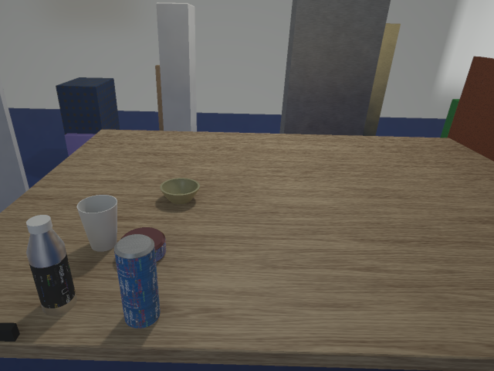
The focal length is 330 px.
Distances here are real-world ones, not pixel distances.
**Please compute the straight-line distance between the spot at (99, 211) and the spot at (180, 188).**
24.8cm.

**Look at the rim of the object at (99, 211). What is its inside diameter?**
6.9cm.

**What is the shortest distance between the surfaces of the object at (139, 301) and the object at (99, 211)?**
15.3cm.

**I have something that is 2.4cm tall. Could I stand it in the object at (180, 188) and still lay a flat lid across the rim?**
Yes.

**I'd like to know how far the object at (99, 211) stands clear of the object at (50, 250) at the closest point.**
9.9cm.

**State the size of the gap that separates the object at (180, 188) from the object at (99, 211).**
15.6cm.

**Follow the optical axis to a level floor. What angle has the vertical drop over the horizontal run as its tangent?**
26°.

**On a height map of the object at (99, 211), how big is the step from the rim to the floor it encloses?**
8.5cm.

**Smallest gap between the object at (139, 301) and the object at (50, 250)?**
8.6cm.

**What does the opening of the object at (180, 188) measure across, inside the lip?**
8.9cm.

